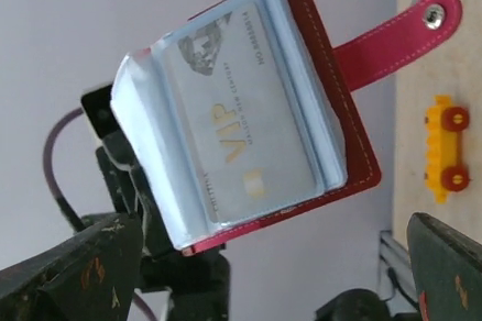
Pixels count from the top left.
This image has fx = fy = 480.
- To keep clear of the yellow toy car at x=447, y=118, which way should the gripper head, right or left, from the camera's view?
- Left
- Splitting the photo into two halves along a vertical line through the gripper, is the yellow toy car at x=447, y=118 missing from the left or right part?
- Left
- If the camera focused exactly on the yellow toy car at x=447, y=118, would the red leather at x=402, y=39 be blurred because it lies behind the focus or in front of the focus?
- In front of the focus
